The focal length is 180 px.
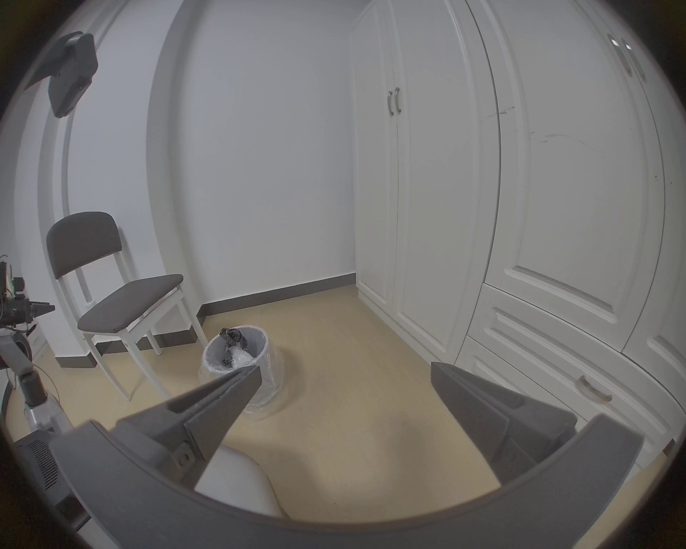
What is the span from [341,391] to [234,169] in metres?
1.247

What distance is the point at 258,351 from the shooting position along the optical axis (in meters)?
0.588

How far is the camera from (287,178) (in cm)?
102.7

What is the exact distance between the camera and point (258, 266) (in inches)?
45.08

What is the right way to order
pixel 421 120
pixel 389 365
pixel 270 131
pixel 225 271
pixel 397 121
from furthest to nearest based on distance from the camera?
pixel 225 271 > pixel 270 131 > pixel 389 365 > pixel 397 121 > pixel 421 120

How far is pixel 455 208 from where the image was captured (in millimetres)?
474

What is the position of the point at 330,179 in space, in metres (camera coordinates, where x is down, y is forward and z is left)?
(-0.630, 1.134, 0.081)

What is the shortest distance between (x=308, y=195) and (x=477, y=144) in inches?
38.24

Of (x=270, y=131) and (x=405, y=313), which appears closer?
(x=405, y=313)

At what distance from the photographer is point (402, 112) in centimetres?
53.5

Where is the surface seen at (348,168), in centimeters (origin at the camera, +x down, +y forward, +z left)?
(-72.4, 114.9, -3.5)

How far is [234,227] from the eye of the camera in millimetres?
1002

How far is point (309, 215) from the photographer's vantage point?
1.166m

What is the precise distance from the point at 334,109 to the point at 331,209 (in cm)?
69.0

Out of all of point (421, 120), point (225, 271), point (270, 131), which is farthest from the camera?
point (225, 271)

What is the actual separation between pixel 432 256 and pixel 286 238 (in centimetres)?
89.3

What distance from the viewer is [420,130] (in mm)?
497

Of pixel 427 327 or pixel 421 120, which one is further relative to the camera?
pixel 427 327

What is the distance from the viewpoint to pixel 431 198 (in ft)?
1.799

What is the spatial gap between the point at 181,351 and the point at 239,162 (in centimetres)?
111.4

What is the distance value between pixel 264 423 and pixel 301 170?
1.278 metres

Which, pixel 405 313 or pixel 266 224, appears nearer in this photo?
pixel 405 313

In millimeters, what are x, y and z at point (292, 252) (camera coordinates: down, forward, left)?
(-153, 1208, 336)
